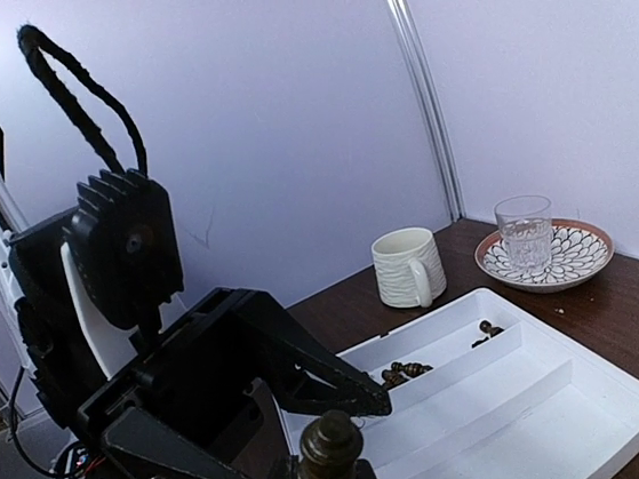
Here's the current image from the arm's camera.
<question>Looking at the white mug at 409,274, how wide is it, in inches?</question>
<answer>3.6 inches</answer>
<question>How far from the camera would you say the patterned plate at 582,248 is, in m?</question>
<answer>0.480 metres</answer>
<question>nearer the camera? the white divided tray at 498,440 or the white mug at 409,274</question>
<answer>The white divided tray</answer>
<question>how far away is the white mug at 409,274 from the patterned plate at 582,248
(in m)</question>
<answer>0.273 metres</answer>
